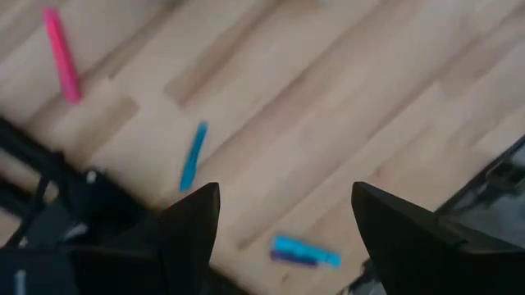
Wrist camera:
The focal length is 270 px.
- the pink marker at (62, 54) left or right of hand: left
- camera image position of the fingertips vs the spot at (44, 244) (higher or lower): higher
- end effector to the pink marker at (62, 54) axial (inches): 6.9
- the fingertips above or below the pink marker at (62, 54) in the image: below
